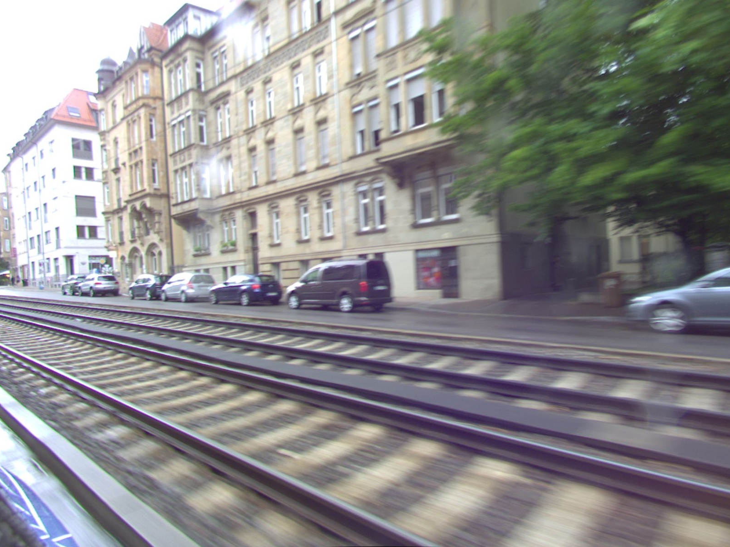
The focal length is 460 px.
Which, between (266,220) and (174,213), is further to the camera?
(174,213)

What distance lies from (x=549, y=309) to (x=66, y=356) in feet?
42.5

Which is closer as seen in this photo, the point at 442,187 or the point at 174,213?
the point at 442,187

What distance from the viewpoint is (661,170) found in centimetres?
877

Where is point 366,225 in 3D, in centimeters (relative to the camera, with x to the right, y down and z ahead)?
(7, -234, 2276)

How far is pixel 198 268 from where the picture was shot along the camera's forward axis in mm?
33154

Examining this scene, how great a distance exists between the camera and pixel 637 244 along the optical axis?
3099cm

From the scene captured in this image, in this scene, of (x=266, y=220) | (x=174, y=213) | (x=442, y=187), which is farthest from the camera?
(x=174, y=213)

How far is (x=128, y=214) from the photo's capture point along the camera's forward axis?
4175 cm

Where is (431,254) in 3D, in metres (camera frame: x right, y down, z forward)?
(2.82, -0.78, 18.96)

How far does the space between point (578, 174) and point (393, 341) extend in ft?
19.9

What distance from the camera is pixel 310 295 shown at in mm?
17270

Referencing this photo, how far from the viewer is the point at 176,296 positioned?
25.1 m

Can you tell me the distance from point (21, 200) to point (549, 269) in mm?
79822

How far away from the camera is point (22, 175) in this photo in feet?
230

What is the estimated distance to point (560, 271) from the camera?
21.0m

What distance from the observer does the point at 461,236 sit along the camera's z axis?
707 inches

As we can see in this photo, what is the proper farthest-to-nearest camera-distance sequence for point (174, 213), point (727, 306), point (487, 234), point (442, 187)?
point (174, 213) → point (442, 187) → point (487, 234) → point (727, 306)

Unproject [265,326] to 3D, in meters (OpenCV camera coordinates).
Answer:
(-2.63, 1.36, 12.22)

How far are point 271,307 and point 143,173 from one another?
75.7ft

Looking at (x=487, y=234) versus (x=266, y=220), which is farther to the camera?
(x=266, y=220)

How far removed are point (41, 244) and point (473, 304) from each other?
218 ft

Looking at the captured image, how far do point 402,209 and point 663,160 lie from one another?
36.7ft
